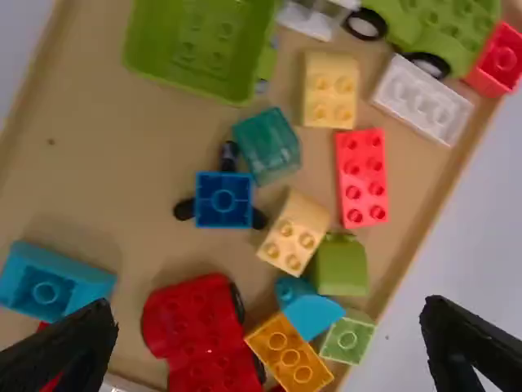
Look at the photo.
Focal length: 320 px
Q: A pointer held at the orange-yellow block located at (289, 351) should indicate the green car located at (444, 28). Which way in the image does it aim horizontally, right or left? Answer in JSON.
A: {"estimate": "right"}
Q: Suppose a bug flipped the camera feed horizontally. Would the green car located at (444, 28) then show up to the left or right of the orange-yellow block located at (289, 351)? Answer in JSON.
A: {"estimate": "left"}
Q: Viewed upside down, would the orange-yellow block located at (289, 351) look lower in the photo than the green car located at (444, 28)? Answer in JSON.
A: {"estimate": "no"}
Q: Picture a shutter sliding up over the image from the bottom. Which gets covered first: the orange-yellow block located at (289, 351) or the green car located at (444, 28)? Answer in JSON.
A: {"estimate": "the orange-yellow block"}
